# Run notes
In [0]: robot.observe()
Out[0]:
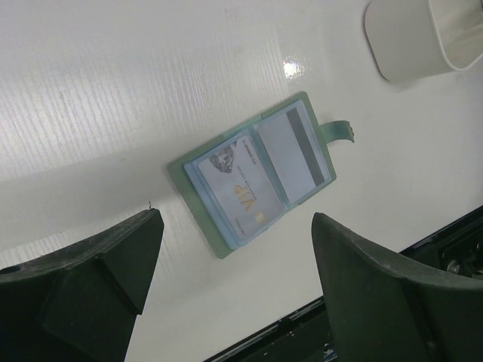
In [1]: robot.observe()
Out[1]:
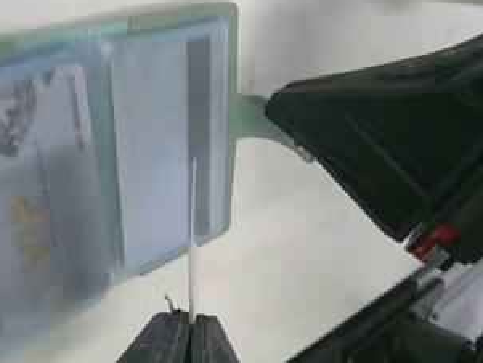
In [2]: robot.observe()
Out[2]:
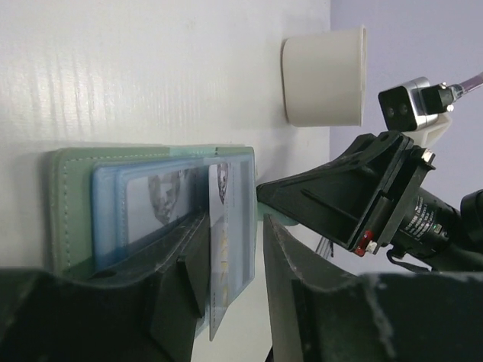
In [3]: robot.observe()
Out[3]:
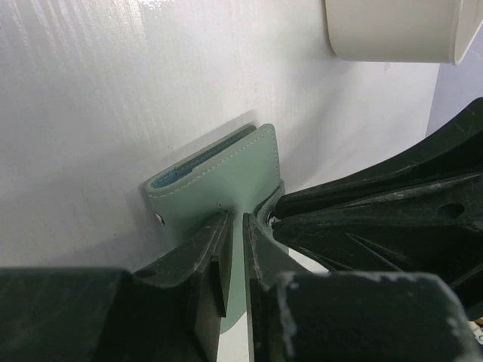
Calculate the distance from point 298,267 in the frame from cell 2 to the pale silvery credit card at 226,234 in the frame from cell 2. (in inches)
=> 4.0in
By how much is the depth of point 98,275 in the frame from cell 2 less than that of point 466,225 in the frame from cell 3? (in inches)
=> 2.0in
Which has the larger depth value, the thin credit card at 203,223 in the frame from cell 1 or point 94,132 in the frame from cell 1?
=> The thin credit card at 203,223 in the frame from cell 1
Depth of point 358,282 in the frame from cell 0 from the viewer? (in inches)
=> 3.4in
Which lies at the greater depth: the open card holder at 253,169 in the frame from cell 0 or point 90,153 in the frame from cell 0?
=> The open card holder at 253,169 in the frame from cell 0
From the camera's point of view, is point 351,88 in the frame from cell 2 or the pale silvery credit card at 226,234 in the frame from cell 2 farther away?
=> Point 351,88 in the frame from cell 2
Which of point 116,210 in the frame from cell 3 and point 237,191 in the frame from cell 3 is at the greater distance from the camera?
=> Point 237,191 in the frame from cell 3
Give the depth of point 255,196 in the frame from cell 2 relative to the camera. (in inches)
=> 8.7in
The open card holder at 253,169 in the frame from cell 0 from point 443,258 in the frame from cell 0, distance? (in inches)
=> 13.4in
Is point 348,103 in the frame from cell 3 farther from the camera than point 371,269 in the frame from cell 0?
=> Yes
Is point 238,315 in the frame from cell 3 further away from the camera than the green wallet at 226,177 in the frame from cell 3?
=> Yes
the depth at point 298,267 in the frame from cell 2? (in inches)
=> 3.0in
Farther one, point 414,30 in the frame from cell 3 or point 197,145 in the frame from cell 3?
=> Point 414,30 in the frame from cell 3
